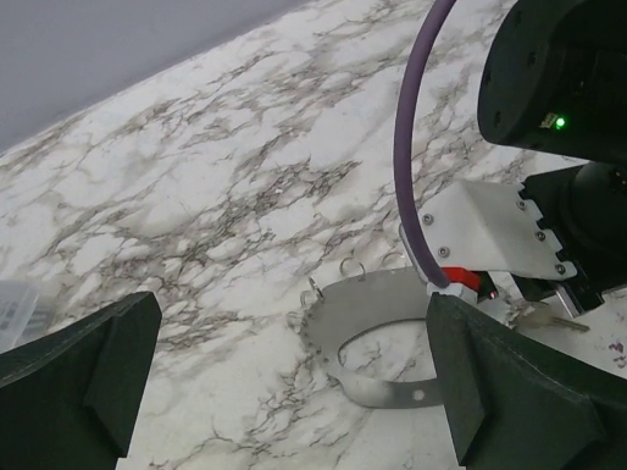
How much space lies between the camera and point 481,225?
0.769ft

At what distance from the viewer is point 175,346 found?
1.363 ft

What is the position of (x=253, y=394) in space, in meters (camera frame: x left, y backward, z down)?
(0.048, -0.378, 0.127)

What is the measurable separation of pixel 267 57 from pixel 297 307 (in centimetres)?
38.7

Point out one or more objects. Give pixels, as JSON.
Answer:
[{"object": "hoop", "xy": [377, 304]}]

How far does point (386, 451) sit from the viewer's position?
1.105 ft

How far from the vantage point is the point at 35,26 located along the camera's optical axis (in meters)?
0.574

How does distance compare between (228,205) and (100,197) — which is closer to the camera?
(228,205)

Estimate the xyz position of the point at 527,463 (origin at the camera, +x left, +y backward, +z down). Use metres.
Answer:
(-0.038, -0.083, 0.040)

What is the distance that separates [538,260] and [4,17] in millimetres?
625

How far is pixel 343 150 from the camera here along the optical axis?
523 mm

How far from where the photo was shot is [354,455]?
33.8 centimetres

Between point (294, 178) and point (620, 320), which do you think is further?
point (294, 178)

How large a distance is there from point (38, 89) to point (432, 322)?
0.653m

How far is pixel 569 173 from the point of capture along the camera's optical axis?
0.270m

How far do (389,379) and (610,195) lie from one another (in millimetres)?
209

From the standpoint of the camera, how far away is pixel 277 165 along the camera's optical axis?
0.527 meters

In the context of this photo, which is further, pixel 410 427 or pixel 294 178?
pixel 294 178
